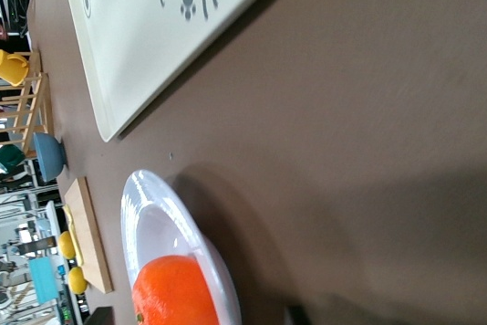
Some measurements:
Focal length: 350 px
**Question:** Nudging the plate at (150, 204) so it sits nearer the image's vertical centre line means moving it which way, left or right?
(A) left
(B) right
**Answer:** B

**Question:** To centre the plate at (150, 204) in a zoomed-in view, which direction should the image itself be dragged, right or left?
(A) right
(B) left
**Answer:** A

